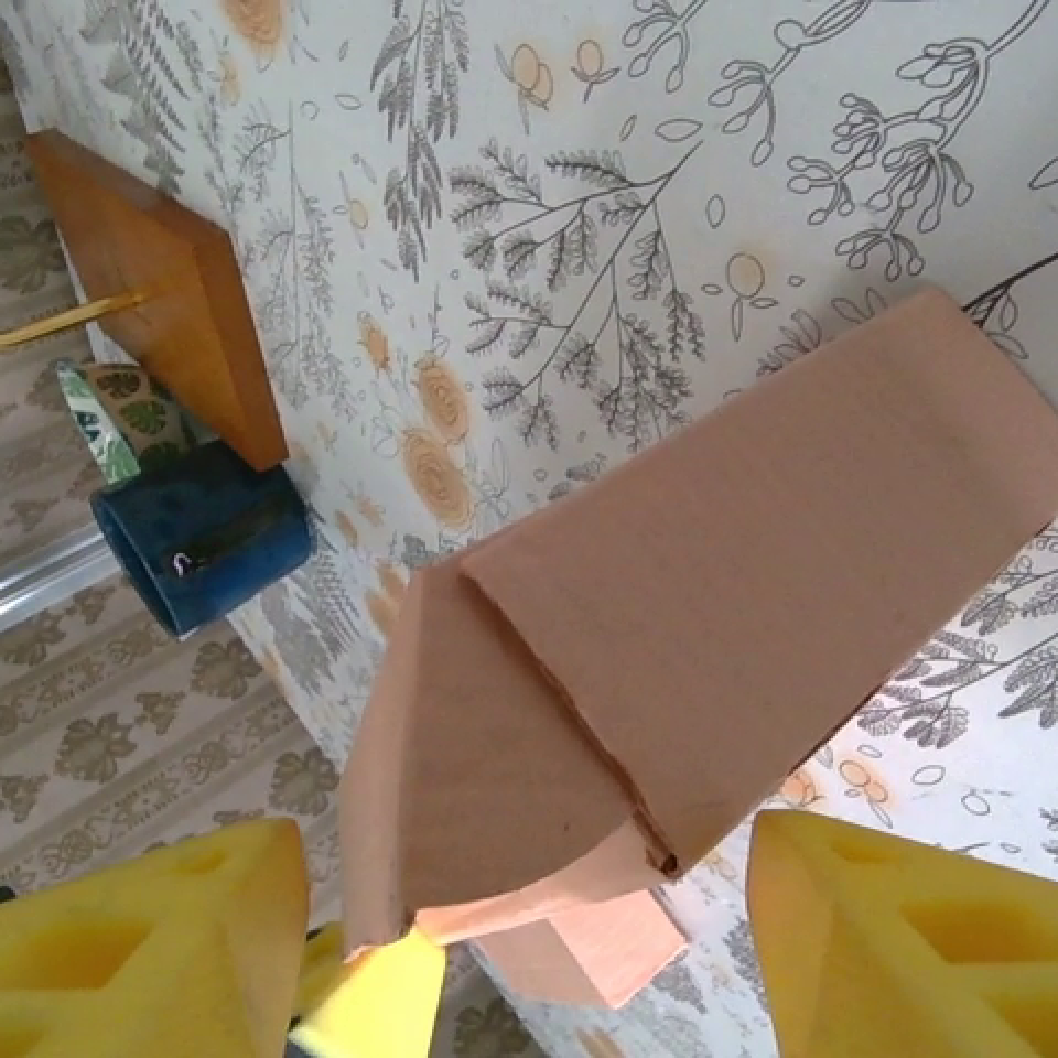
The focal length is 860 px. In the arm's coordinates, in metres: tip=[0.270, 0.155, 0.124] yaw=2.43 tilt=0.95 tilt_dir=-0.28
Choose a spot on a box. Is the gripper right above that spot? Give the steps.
Box: pixel (754, 598)
Spot straight below the gripper: (528, 856)
Gap right in the picture ≈ -0.005 m (measured in the arm's xy plane; from this camera angle, the point appears right of the landing spot)
Gap up in the picture ≈ 0.009 m
Picture right, in the arm's axes = (cos(yaw), sin(yaw)) = (cos(2.43), sin(2.43)) = (-0.757, 0.653)
Picture up, in the arm's axes = (-sin(yaw), cos(yaw)) = (-0.653, -0.757)
Move = gap right × picture right + gap up × picture up = -0.005 × (-0.757, 0.653) + 0.009 × (-0.653, -0.757) = (-0.002, -0.010) m
Goal = tip + move = (0.270, 0.155) + (-0.002, -0.010) = (0.268, 0.145) m
Distance to move = √((-0.002)² + (-0.010)²) = 0.010 m
Lined up (within 0.02 m)? 0.010 < 0.02, so yes
